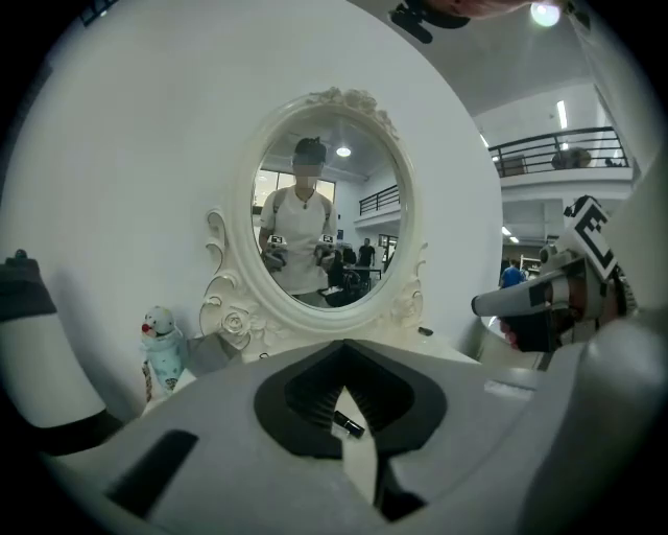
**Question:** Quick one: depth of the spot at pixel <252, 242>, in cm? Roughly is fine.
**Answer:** 31 cm

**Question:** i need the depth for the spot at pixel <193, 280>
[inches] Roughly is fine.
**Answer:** 10 in

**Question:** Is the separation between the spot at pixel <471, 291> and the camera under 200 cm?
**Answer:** yes

